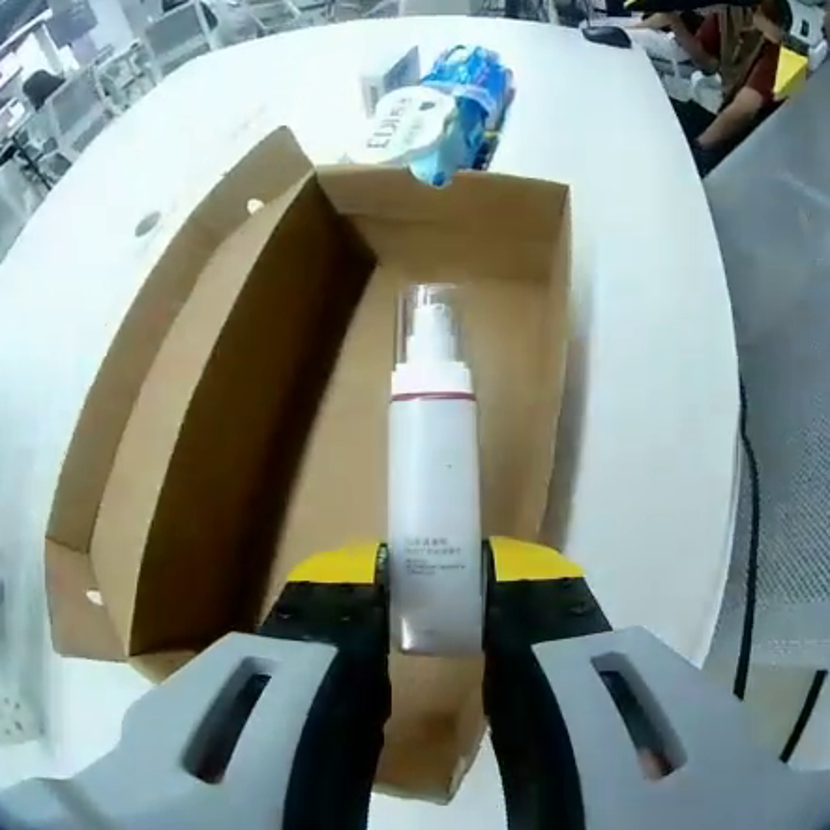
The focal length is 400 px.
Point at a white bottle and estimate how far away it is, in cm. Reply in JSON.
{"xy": [437, 606], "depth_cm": 9.8}
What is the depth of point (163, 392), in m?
0.196
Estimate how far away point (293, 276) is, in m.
0.217
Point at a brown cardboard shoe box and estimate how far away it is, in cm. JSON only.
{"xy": [225, 459], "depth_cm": 18.2}
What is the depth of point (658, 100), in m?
0.392
